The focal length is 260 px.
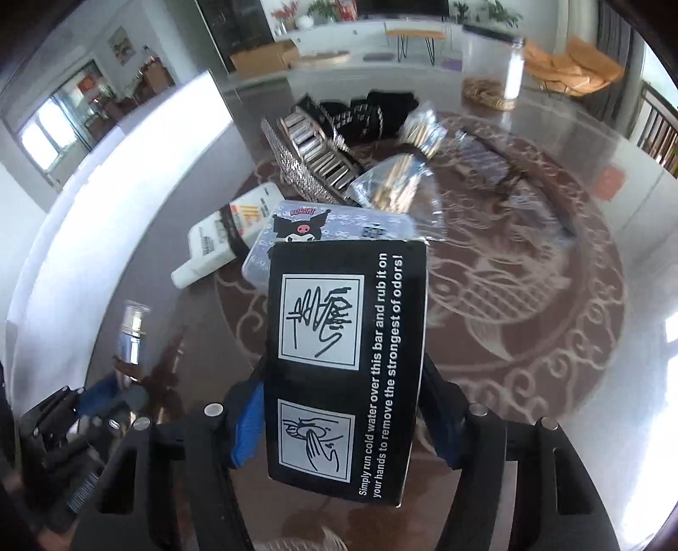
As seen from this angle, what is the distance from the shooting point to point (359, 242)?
8.5cm

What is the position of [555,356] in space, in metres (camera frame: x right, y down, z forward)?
(0.134, 0.041, 0.121)

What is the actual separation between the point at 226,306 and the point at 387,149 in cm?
19.7

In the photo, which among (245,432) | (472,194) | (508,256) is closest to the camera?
(245,432)

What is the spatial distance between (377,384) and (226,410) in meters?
0.049

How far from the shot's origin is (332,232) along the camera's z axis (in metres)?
0.145

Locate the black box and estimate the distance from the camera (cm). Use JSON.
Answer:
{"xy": [345, 365], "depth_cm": 8.2}

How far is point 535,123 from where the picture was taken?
22.2cm

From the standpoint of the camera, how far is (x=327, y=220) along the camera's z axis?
0.149 meters

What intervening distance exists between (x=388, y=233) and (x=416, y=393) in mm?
89

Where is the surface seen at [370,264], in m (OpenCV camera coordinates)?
(0.009, -0.009, 0.084)

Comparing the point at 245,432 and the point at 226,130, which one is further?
the point at 226,130

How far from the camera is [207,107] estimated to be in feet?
0.871

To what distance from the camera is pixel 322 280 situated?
0.087 metres

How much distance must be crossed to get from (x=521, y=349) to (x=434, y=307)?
6.3 cm

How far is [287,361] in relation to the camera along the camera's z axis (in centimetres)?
8.9

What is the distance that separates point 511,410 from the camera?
0.116m

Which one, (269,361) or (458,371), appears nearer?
(269,361)
